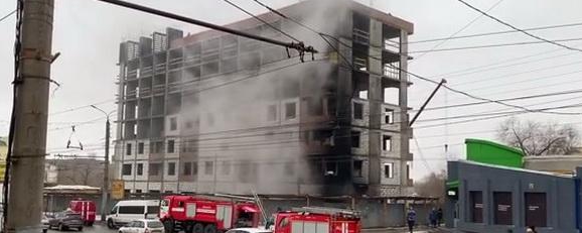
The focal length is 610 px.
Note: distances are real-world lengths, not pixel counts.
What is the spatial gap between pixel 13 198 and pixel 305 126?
132ft

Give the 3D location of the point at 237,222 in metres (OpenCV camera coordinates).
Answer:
(-2.70, 5.30, 30.30)

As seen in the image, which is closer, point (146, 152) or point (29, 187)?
point (29, 187)

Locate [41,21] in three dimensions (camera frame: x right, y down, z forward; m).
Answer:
(-2.19, -0.83, 5.33)

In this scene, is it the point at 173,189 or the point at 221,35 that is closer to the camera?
the point at 221,35

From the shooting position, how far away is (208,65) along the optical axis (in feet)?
151

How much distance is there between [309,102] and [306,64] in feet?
10.5

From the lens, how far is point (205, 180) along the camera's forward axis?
48472mm

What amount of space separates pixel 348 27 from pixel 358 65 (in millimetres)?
9387

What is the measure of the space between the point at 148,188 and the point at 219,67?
1779 cm

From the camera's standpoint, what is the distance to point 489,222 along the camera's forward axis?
30260 millimetres

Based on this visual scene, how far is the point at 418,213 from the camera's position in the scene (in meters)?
42.1

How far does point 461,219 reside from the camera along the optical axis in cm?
3212

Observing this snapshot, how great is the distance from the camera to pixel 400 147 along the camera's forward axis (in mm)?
54576

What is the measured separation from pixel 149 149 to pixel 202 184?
758 cm

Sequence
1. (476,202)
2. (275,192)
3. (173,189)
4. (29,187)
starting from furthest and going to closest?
(173,189)
(275,192)
(476,202)
(29,187)

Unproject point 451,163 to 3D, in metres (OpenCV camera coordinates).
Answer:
(9.77, 2.88, 36.82)

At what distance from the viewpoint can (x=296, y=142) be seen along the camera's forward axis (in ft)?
148

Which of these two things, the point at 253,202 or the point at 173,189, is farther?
the point at 173,189

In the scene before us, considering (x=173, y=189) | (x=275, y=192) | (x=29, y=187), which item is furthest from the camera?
(x=173, y=189)

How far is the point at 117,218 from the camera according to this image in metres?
39.7

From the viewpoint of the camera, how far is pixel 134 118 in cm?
5080

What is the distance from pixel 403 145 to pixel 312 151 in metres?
12.9
